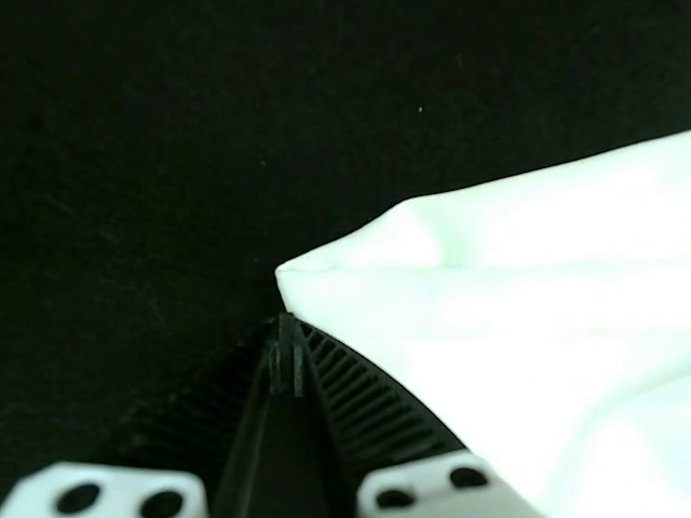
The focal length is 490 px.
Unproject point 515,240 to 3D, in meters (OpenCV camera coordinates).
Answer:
(0.049, -0.003, 0.133)

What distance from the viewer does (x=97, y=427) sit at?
15.8 cm

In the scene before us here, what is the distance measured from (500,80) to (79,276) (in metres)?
0.124

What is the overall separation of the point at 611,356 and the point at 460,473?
86mm

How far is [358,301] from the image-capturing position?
0.132 m

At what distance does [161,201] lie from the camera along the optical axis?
0.426ft

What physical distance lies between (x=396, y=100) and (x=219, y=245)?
0.199 feet

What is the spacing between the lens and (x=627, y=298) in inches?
5.50

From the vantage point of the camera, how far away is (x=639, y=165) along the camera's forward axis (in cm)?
12.9

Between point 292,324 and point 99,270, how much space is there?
2.27 inches

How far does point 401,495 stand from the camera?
75 millimetres

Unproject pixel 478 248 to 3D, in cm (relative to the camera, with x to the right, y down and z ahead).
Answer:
(3.9, -0.1, 13.3)

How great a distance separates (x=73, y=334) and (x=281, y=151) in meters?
0.082

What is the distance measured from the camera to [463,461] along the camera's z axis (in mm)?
80

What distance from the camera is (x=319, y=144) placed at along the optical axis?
12.6 centimetres

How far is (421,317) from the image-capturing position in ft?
0.442

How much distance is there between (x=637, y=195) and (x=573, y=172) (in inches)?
0.76

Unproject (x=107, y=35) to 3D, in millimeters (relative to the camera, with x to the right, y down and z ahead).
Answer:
(-53, -50, 115)
